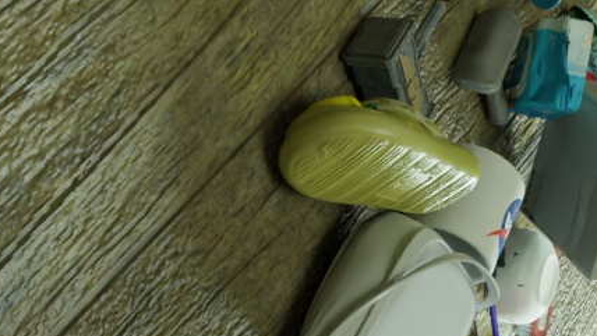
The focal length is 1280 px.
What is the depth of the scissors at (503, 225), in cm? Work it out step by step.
Edge pixels: (476, 146), (495, 267)
True span across the view ~ 12.1 cm
Apparent span = sqrt((495 - 476)**2 + (267 - 146)**2) = 122 px
Depth = focal length * true span / apparent span = 1280 * 12.1 / 122 = 127.0 cm
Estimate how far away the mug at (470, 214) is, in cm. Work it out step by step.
Edge pixels: (509, 162), (452, 248)
True span across the view ~ 9.2 cm
Apparent span = sqrt((509 - 452)**2 + (248 - 162)**2) = 103 px
Depth = focal length * true span / apparent span = 1280 * 9.2 / 103 = 114.3 cm
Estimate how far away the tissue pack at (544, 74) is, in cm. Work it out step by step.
Edge pixels: (564, 15), (539, 118)
True span across the view ~ 10.4 cm
Apparent span = sqrt((564 - 539)**2 + (118 - 15)**2) = 106 px
Depth = focal length * true span / apparent span = 1280 * 10.4 / 106 = 125.6 cm
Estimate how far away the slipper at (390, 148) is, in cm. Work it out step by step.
Edge pixels: (282, 140), (479, 168)
True span across the view ~ 15.1 cm
Apparent span = sqrt((479 - 282)**2 + (168 - 140)**2) = 199 px
Depth = focal length * true span / apparent span = 1280 * 15.1 / 199 = 97.1 cm
